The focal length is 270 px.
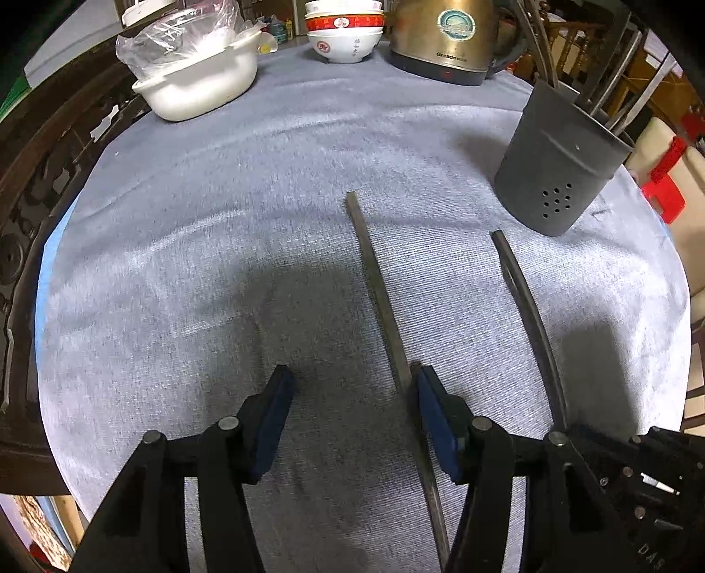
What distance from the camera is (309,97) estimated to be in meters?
0.236

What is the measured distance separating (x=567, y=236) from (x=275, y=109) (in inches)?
11.93

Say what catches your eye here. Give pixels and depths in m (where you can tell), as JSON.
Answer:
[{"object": "plastic bag", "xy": [170, 46]}, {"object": "gold kettle", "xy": [445, 39]}, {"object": "holder", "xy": [560, 176], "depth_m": 0.114}, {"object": "dark carved wooden rail", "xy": [35, 176]}]

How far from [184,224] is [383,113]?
207 millimetres

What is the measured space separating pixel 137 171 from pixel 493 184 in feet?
1.149

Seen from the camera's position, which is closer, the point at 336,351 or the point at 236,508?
the point at 236,508

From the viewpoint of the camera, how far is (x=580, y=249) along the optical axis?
15.5 centimetres

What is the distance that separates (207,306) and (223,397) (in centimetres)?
5.2

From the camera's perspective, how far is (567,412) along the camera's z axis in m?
0.113

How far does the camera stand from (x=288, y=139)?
19.9cm

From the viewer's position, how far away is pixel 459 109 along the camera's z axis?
0.752 ft

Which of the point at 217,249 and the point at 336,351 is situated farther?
the point at 217,249

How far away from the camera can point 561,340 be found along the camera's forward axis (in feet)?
0.427

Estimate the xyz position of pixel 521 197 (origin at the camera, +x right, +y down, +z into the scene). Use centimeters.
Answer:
(11.8, -7.3, 15.1)

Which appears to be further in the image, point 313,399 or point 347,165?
point 347,165

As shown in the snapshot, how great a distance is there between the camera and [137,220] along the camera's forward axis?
16.8 cm

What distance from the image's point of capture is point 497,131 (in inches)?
8.53

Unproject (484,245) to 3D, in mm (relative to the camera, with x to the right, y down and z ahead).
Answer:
(84, -36, 153)
